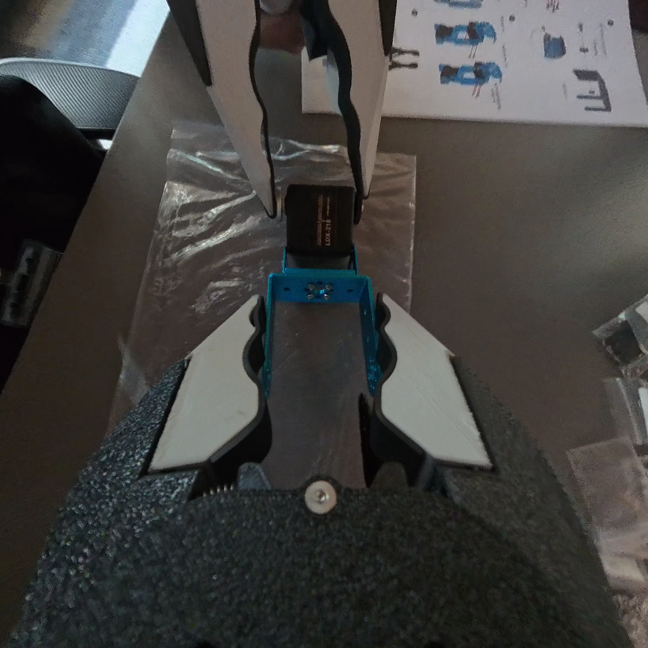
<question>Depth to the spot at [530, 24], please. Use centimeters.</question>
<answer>23.2</answer>
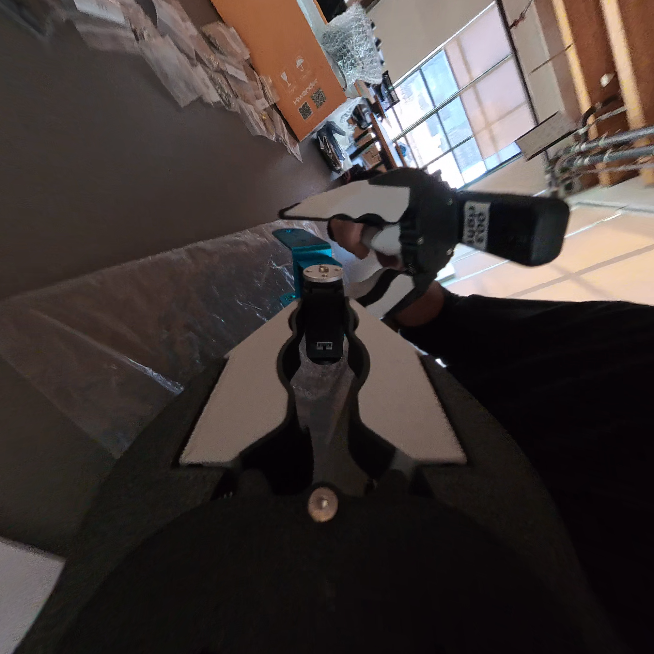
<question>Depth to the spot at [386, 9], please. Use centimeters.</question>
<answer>455.4</answer>
